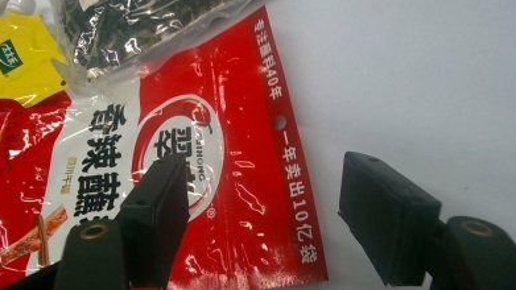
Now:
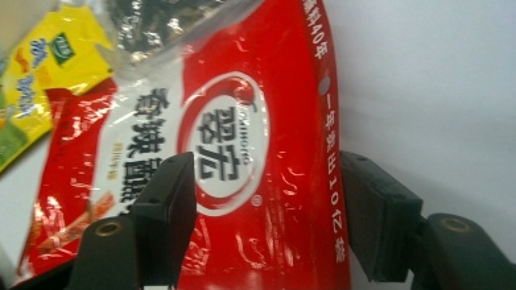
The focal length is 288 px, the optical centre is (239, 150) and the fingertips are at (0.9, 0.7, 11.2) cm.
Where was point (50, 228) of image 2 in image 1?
out of view
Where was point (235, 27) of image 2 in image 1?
[190, 52]
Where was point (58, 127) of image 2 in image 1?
[3, 139]
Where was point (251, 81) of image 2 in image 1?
[206, 104]
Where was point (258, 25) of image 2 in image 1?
[212, 53]
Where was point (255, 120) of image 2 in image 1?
[210, 140]
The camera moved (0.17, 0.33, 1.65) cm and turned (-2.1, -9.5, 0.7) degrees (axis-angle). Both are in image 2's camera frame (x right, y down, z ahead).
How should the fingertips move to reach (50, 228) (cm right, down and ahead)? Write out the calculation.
In image 1: out of view, so can't triangulate
Estimated depth ~ 18.1 cm
Right of the camera ~ -12.0 cm
Down from the camera ~ 5.0 cm
Offset = (right, down, depth) - fingertips = (-12.0, 5.0, 18.1) - (0.9, 0.7, 11.2) = (-12.9, 4.3, 6.9) cm
If I closed now, would that point be between the fingertips? no
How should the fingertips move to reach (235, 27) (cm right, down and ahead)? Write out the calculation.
In image 1: (190, 52)
Lens distortion: small
With the camera's turn undone = (190, 52) rotated by (2.1, 9.5, -0.7) degrees = (237, 42)
Parallax in y = 42 - 27 = 15 px
Pixels from centre = 42 - 150 = -108 px
Depth = (focal length * move down - pixels from centre * move ahead) / parallax = (288 * 0.33 - (-108) * 1.65) / 15 = (95.04 - (-178.2)) / 15 = 273.24 / 15 = 18.2 cm
Right of the camera = (x - centre x) * depth / focal length = (235 - 239) * 18.2 / 288 = -0.3 cm
Down from the camera = (y - centre y) * depth / focal length = (27 - 150) * 18.2 / 288 = -7.8 cm
Offset = (right, down, depth) - fingertips = (-0.3, -7.8, 18.2) - (0.9, 0.7, 11.2) = (-1.2, -8.5, 7.0) cm
If I closed now, would that point be between the fingertips? no
